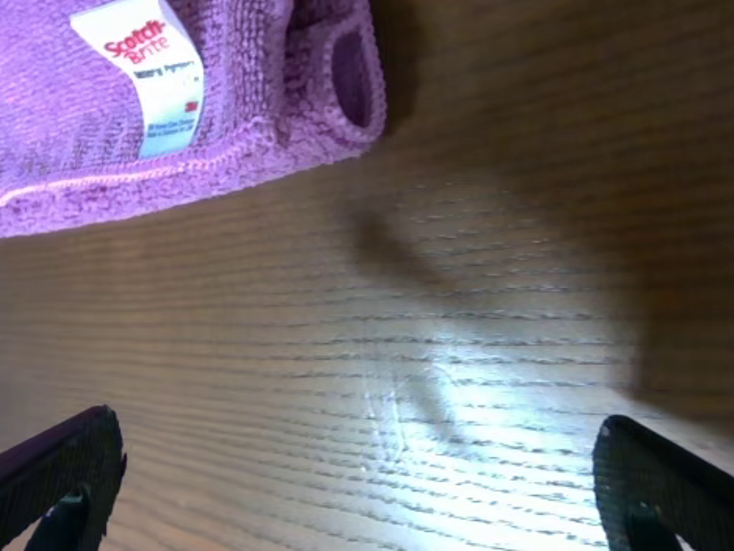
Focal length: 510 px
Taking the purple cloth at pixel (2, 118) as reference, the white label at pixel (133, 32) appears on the right side in the photo.
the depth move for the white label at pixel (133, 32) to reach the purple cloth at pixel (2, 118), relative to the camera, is farther
